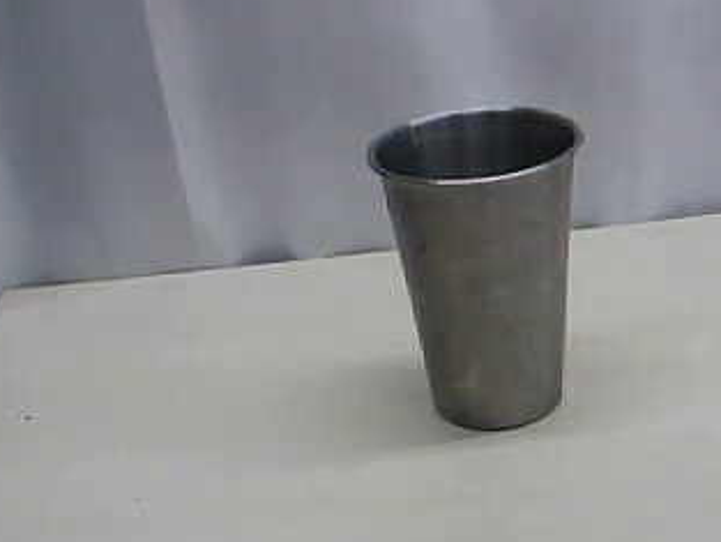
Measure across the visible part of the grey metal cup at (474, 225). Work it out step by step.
Real size: about 14.1 cm
Endpoints: (474, 111), (474, 430)
Apparent size = 430 - 111 = 319 px
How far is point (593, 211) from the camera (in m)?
0.687
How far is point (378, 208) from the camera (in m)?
0.678
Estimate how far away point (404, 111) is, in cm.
64.5
